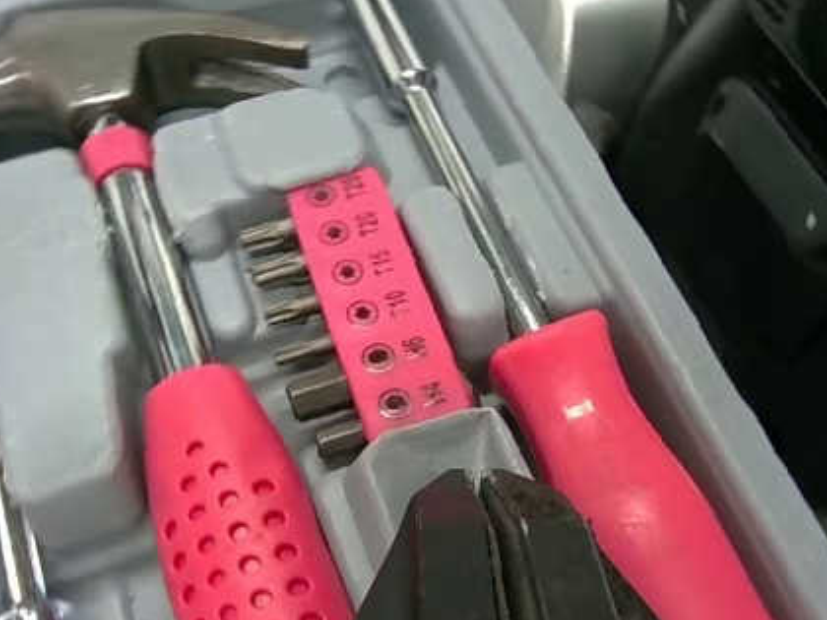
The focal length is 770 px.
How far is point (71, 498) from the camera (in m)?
0.101
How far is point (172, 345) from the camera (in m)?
0.111
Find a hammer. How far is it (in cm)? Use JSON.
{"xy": [83, 79], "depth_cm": 12.6}
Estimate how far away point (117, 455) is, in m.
0.103
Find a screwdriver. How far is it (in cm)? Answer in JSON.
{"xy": [599, 449], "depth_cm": 10.1}
